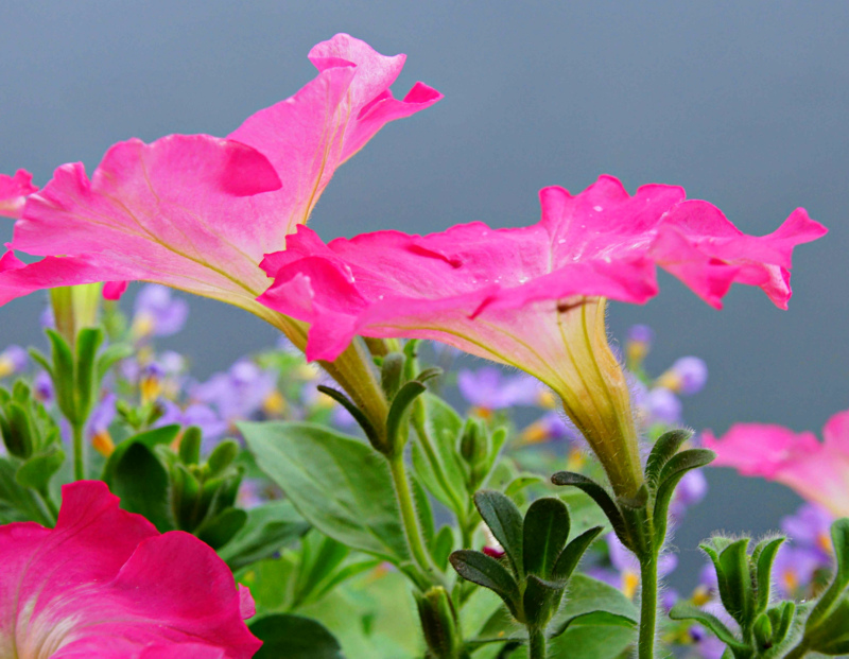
Prompt: Which has the larger depth value, the hairy green stem at (412, 520) or the green sepal at (672, 483)?
Response: hairy green stem

Prompt: Which is the far one, the green leaf at (332, 485) or the surface at (205, 178)?
Response: green leaf at (332, 485)

Prompt: Which one is closer to the lens, the surface at (266, 214) or the surface at (229, 521), in this image?
Response: surface at (266, 214)

